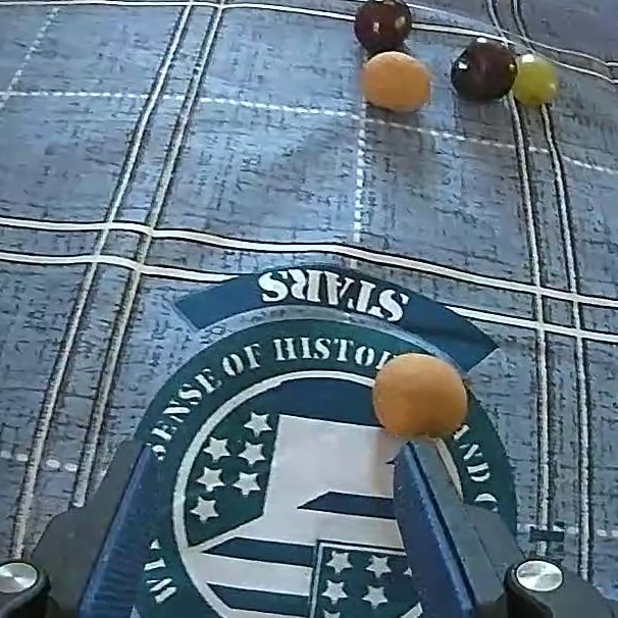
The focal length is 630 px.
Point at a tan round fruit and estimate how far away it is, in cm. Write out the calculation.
Pixel: (421, 400)
Edges: (372, 397), (466, 394)
Apparent size = √((466 - 372)² + (397 - 394)²) = 94 px
Real size ≈ 2.7 cm
Depth = focal length · real size / apparent size = 630 · 2.7 / 94 = 18.1 cm
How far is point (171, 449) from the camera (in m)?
0.18
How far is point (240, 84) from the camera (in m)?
0.26
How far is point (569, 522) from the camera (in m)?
0.17
